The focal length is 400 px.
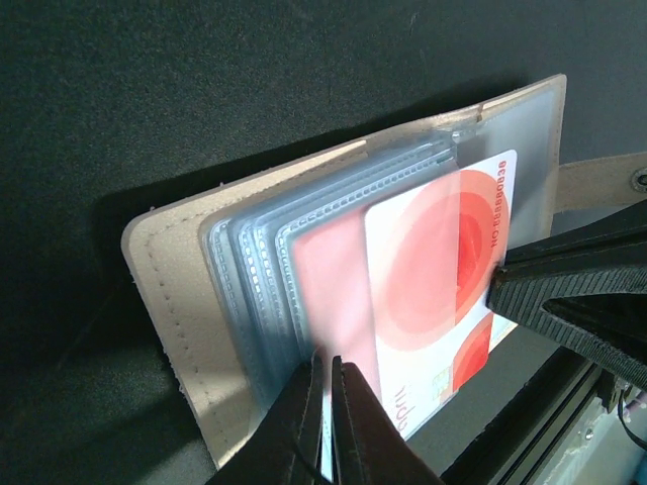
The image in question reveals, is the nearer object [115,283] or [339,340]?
[115,283]

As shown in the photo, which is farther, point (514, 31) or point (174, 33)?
point (514, 31)

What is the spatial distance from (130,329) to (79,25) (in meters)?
0.052

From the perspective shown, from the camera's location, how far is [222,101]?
0.252ft

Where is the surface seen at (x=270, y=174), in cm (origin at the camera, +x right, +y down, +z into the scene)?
(-1.1, -1.5, 8.2)

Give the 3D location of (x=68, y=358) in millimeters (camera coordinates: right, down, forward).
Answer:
(-46, 20, 70)

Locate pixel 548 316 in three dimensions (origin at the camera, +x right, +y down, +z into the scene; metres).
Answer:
(0.071, 0.022, 0.124)

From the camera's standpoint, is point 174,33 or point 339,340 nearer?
point 174,33

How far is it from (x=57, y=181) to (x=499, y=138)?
12.1 cm

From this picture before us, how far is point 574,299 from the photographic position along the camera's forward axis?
13.6 cm

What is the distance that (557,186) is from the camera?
16.2 centimetres

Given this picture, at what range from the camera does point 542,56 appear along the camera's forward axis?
147 mm

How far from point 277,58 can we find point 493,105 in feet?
0.242

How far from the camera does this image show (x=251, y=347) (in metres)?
0.086

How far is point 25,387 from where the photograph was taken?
0.067 metres

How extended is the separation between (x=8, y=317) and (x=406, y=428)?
111 mm

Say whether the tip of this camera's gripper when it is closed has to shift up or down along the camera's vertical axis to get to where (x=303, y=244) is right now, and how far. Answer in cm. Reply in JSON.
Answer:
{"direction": "up", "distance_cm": 3.3}

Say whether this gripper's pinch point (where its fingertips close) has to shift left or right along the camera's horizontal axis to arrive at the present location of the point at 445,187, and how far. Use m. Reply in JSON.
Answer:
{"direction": "right", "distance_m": 0.031}

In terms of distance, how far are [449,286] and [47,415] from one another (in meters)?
0.100

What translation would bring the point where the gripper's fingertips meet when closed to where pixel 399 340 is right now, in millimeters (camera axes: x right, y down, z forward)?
(20, -7, 15)

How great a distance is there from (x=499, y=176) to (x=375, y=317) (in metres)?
0.059

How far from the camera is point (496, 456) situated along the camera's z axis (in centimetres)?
22.2

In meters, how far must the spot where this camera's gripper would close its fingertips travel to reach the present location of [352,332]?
0.013

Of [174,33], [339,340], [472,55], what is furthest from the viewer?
[472,55]

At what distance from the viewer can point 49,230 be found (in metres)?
0.064

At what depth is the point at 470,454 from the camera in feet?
0.692

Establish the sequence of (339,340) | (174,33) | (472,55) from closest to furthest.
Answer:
(174,33)
(339,340)
(472,55)
